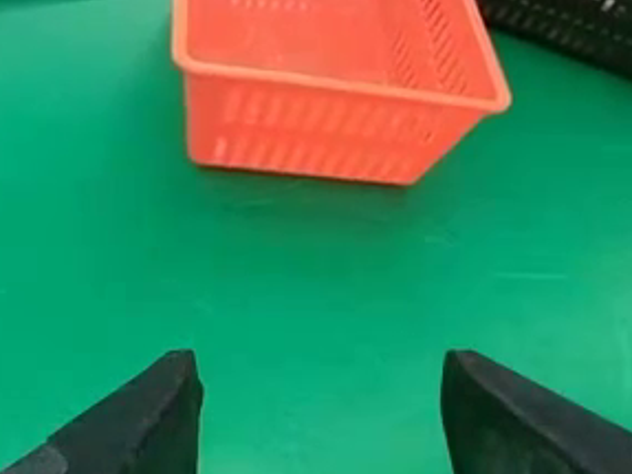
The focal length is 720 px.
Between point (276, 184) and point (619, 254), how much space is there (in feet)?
0.473

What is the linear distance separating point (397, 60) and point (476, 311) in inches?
4.90

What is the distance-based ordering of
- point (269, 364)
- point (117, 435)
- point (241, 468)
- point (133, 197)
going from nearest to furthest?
point (117, 435) < point (241, 468) < point (269, 364) < point (133, 197)

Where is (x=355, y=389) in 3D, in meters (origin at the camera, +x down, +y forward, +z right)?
(0.049, 0.231, 0.012)

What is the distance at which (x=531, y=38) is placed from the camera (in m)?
0.377

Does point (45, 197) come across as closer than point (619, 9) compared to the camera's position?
Yes

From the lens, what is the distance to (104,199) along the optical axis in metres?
0.249

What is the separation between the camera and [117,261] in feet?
0.770

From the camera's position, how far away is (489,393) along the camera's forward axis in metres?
0.090

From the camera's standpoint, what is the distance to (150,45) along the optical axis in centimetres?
30.7

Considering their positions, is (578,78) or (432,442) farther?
(578,78)

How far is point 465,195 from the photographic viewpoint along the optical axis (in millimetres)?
301

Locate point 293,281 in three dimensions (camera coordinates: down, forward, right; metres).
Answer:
(0.016, 0.251, -0.008)

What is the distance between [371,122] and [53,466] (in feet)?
0.642

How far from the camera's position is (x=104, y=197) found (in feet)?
0.819

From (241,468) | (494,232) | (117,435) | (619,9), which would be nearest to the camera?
(117,435)

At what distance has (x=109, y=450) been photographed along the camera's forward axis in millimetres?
71

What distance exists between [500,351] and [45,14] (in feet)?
0.761

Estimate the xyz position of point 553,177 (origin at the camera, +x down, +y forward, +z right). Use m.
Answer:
(-0.026, 0.323, 0.103)

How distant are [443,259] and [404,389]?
6.0cm

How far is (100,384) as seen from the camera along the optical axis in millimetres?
207

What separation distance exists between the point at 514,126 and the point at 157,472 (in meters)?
0.293

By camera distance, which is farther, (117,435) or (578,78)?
(578,78)
